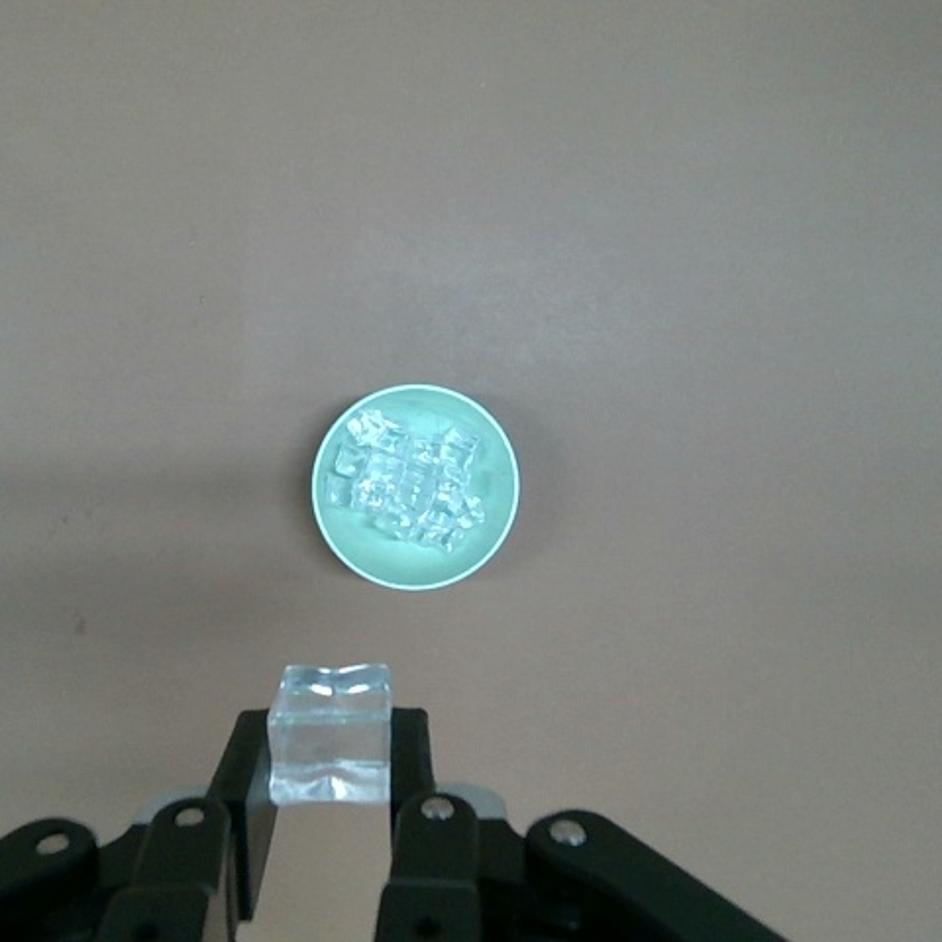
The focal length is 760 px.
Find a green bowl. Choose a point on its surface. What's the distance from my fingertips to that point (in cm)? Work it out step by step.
Where the fingertips would meet: at (331, 750), depth ≈ 16.4 cm
Green bowl: at (397, 564), depth ≈ 52.3 cm
Ahead = object depth - fingertip depth = 52.3 - 16.4 = 35.9 cm
Right of the fingertips ≈ 2.2 cm
Down from the fingertips ≈ 0.2 cm
Distance = sqrt(ahead^2 + right^2 + down^2) = sqrt(35.9^2 + 2.2^2 + 0.2^2) = 36.0 cm
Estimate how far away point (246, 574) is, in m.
0.549
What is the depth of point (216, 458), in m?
0.538
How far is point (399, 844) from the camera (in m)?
0.109
